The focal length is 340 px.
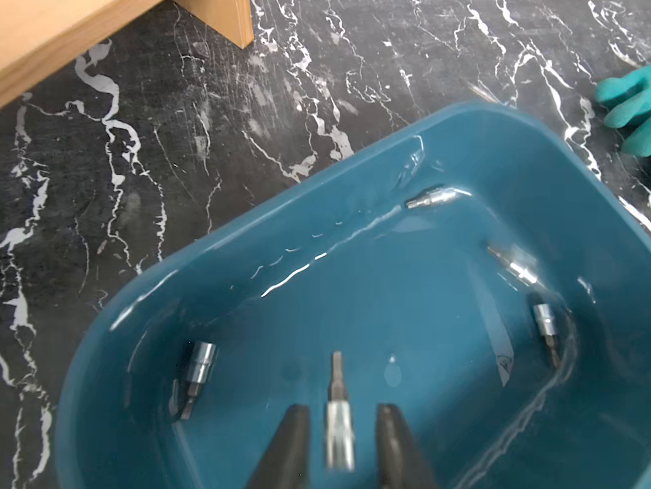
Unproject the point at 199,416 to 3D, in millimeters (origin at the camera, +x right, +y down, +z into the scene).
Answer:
(-60, 77, 169)

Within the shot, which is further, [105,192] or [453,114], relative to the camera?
[105,192]

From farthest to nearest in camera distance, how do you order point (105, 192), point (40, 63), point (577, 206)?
1. point (105, 192)
2. point (577, 206)
3. point (40, 63)

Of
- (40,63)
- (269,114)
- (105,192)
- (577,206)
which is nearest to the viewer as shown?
(40,63)

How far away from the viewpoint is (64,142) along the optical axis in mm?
213

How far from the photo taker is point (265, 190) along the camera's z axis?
21.4 centimetres

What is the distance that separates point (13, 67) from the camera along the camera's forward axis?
0.476 ft

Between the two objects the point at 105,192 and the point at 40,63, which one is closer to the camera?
the point at 40,63

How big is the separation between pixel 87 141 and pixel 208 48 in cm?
10.2

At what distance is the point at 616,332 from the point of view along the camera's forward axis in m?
0.176

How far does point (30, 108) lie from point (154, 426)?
0.650 ft

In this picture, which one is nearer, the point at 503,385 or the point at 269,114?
the point at 503,385

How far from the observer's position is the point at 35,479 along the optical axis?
0.160 meters

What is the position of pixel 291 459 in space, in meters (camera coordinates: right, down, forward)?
(-0.007, 0.041, 0.071)

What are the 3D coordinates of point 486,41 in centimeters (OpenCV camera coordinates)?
(14.1, -16.8, 28.0)

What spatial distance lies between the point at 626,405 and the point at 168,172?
271 millimetres

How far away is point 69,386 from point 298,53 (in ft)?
0.773

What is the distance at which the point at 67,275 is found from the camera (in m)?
0.189

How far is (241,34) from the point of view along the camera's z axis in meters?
0.241

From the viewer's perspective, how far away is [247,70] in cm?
24.4

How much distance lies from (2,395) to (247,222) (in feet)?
0.468

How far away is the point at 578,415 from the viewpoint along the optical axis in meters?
0.165

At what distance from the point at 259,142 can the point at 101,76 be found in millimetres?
114
